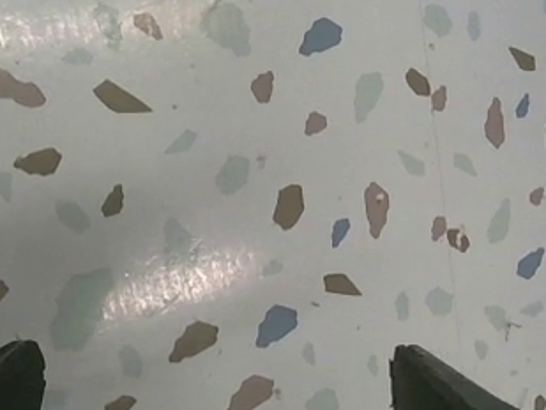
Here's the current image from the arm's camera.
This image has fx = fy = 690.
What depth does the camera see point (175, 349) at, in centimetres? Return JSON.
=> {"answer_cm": 22.3}
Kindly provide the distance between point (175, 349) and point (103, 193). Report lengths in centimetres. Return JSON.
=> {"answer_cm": 5.6}
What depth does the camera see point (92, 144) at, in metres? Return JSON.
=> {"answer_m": 0.206}
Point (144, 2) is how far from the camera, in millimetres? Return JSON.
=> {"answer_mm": 213}
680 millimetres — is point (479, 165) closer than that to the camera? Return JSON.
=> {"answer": true}
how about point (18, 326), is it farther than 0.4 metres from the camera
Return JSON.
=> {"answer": false}
